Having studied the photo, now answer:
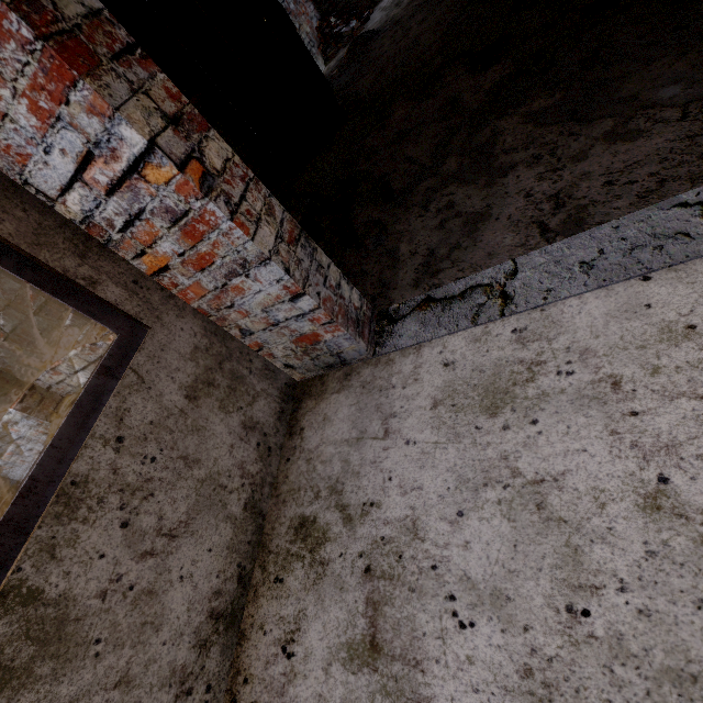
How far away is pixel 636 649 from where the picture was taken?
0.75 metres

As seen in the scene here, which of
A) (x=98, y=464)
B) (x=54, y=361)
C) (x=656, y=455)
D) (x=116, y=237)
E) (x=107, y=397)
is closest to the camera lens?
(x=656, y=455)

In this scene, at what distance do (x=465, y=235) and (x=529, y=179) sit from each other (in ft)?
1.32

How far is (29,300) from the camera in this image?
1671 millimetres

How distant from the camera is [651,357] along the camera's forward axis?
103 cm

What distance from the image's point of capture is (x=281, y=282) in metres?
1.39

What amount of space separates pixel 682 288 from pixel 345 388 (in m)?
1.30

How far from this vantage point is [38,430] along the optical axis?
103 inches

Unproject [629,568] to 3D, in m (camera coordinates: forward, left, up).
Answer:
(0.83, -0.65, -0.51)

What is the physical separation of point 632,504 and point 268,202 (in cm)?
150

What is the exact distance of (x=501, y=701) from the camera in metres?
0.83

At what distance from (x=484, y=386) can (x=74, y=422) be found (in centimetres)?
139

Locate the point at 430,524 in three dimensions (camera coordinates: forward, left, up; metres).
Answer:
(1.15, -0.26, -0.56)

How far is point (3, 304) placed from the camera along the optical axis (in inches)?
67.9

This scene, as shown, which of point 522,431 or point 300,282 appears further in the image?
point 300,282

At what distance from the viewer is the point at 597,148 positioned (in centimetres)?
159

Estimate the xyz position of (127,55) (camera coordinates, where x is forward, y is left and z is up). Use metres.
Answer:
(1.02, 0.65, 0.86)

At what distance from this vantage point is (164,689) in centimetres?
111

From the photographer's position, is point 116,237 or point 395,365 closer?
point 116,237

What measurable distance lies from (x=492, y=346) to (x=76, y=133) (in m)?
1.51

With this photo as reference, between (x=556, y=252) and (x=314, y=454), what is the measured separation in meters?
1.34

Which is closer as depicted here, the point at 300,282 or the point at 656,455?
the point at 656,455

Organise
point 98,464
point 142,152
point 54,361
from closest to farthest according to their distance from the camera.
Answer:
point 142,152 < point 98,464 < point 54,361
